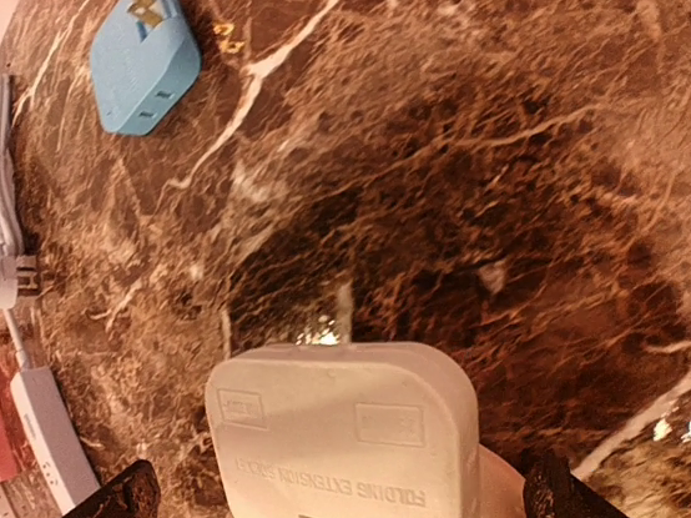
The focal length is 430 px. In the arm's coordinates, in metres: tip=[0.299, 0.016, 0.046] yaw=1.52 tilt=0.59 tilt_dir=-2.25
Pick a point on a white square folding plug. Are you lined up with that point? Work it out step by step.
White square folding plug: at (342, 452)
Spot straight below the gripper: (341, 489)
Gap right in the picture ~ 0.004 m
Gap up in the picture ~ 0.014 m
Picture right, in the arm's axes = (cos(yaw), sin(yaw)) = (cos(1.52), sin(1.52)) = (0.051, 0.999)
Picture up, in the arm's axes = (-sin(yaw), cos(yaw)) = (-0.999, 0.051)
Move = gap right * picture right + gap up * picture up = 0.004 * (0.051, 0.999) + 0.014 * (-0.999, 0.051) = (-0.014, 0.005) m
Target = tip + move = (0.299, 0.016) + (-0.014, 0.005) = (0.285, 0.021) m
Distance to move = sqrt((-0.014)**2 + 0.005**2) = 0.015 m
Lined up (within 0.02 m)? 0.015 < 0.02, so yes
